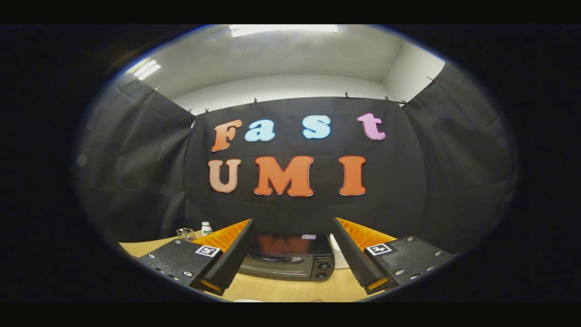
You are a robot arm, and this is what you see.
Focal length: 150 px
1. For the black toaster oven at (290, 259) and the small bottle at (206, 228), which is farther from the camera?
The small bottle.
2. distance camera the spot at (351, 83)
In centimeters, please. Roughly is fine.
Approx. 189 cm.
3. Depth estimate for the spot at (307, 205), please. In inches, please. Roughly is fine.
Approx. 33 in.
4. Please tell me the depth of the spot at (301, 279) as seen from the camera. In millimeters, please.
Approx. 306 mm.
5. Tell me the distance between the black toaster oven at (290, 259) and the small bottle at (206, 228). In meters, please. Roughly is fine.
Approx. 0.44 m.
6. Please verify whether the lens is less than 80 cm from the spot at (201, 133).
No.
